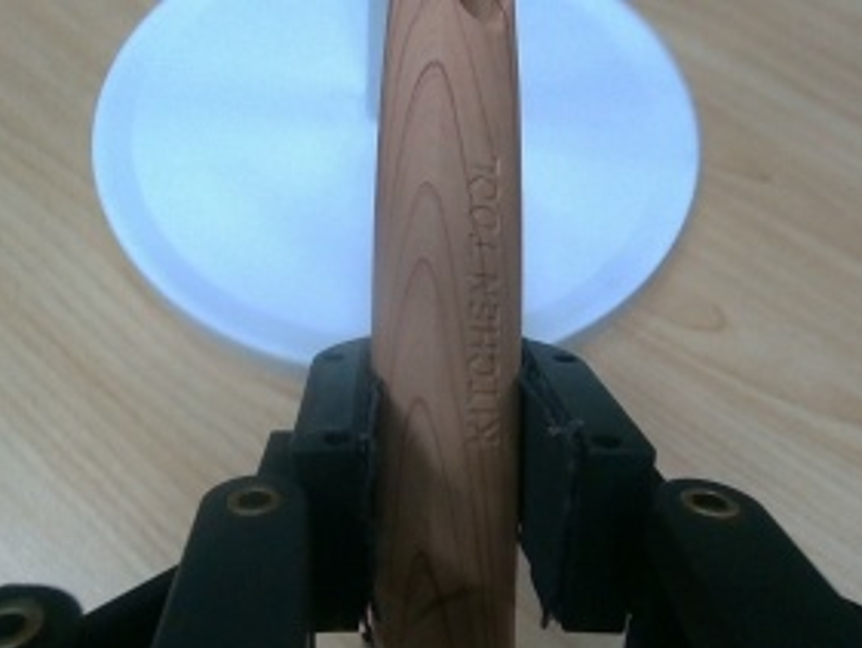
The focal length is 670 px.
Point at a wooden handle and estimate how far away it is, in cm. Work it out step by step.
Pixel: (446, 262)
Endpoints: (372, 348), (519, 348)
Apparent span = 519 - 372 = 147 px
Real span ≈ 2.1 cm
Depth = focal length * real span / apparent span = 670 * 2.1 / 147 = 9.6 cm
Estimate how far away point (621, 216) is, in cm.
21.2
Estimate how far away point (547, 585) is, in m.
0.08
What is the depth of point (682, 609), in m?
0.06
